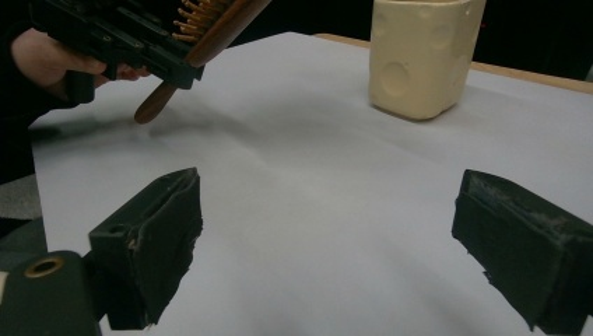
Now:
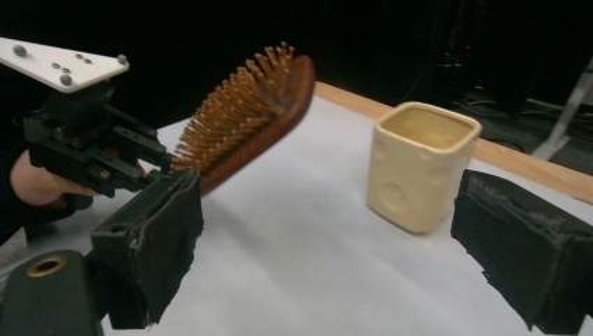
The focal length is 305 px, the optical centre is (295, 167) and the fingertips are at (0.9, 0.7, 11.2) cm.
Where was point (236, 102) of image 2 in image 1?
out of view
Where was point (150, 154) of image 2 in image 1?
[153, 37]
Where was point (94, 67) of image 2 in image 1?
out of view
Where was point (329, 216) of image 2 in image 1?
[330, 114]
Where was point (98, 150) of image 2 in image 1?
[101, 20]
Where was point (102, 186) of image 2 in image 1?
[104, 52]
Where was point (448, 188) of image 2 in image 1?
[453, 57]
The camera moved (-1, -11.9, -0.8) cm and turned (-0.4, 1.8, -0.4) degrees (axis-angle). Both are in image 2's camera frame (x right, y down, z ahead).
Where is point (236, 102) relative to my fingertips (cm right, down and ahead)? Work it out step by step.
Match in image 1: out of view, so can't triangulate
Depth by eye: about 20.3 cm
Right of the camera = (x - centre x) * depth / focal length = (236 - 295) * 20.3 / 305 = -3.9 cm
Down from the camera = (y - centre y) * depth / focal length = (102 - 167) * 20.3 / 305 = -4.3 cm
From the fingertips = (right, down, depth) - fingertips = (-3.9, -4.3, 20.3) - (0.9, 0.7, 11.2) = (-4.8, -5.0, 9.1) cm
Is that point where the fingertips would close? no
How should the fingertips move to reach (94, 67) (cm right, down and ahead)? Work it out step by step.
Match in image 1: out of view, so can't triangulate
Depth by eye: about 22.2 cm
Right of the camera: about -14.8 cm
Down from the camera: about -7.3 cm
From the fingertips = (right, down, depth) - fingertips = (-14.8, -7.3, 22.2) - (0.9, 0.7, 11.2) = (-15.7, -8.0, 11.0) cm
Is that point where the fingertips would close? no
